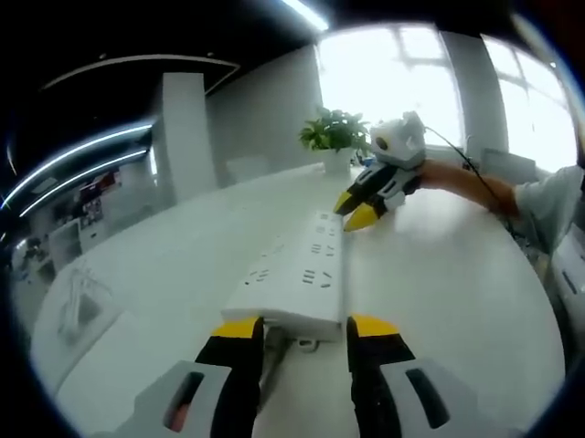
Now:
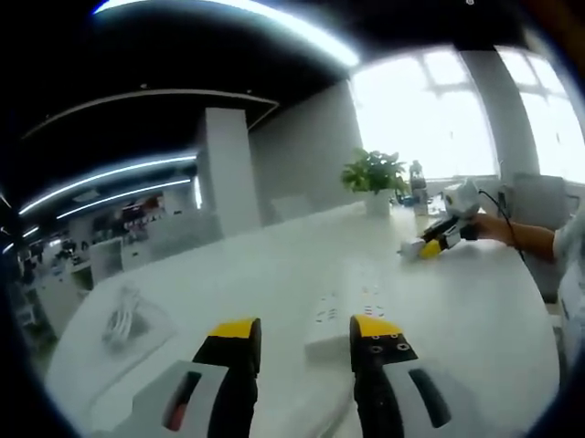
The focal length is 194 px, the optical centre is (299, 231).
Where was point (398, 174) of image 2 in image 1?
[360, 134]
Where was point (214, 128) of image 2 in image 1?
[170, 94]
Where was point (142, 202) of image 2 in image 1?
[98, 180]
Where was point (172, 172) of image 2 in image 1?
[127, 144]
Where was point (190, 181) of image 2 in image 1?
[146, 151]
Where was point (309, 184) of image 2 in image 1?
[266, 147]
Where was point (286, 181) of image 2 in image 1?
[243, 144]
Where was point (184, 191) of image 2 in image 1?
[140, 163]
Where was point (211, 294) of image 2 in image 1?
[160, 262]
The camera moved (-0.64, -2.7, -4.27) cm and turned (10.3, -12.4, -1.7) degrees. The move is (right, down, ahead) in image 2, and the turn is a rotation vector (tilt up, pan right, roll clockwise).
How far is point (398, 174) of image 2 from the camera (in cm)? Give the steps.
Same point in image 1: (360, 134)
Lens distortion: too large to triangulate
Estimated depth: about 86.3 cm
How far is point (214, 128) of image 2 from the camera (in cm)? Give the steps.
Same point in image 1: (170, 94)
Lens distortion: too large to triangulate
Estimated depth: about 221.6 cm
